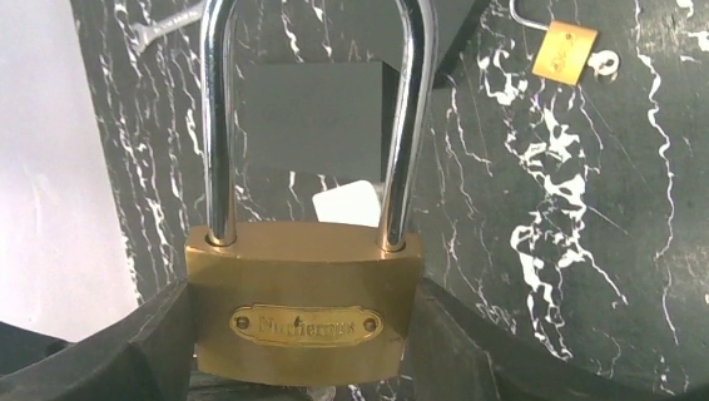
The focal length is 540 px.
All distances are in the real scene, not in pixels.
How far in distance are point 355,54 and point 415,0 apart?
38.6 cm

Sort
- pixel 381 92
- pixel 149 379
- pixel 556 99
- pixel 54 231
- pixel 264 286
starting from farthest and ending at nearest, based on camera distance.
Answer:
pixel 54 231 → pixel 381 92 → pixel 556 99 → pixel 264 286 → pixel 149 379

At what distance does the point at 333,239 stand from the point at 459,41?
1.028ft

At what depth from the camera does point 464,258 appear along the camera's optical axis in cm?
45.8

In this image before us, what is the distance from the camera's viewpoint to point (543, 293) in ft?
1.397

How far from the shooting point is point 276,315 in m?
0.133

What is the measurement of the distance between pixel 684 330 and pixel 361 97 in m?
0.287

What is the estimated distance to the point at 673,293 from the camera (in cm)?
37.6

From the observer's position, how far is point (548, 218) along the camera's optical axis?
41.4 cm

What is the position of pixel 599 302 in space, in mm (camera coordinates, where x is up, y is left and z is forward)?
(-74, -176, 404)

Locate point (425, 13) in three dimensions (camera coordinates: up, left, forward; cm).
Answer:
(3.5, -1.3, 10.5)

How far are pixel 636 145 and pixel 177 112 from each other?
48.1 centimetres

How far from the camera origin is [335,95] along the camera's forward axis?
1.544 ft

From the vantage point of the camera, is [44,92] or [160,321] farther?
[44,92]

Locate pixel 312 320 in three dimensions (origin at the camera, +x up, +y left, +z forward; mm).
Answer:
(-30, 11, 133)

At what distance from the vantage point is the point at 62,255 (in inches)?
29.58

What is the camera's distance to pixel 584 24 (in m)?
0.376

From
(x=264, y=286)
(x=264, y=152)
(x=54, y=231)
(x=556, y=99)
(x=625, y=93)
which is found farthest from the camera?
(x=54, y=231)

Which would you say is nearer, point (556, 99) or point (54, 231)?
point (556, 99)

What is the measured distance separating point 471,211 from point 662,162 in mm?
136

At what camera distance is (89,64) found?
723mm

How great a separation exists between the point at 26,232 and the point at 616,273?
0.712m
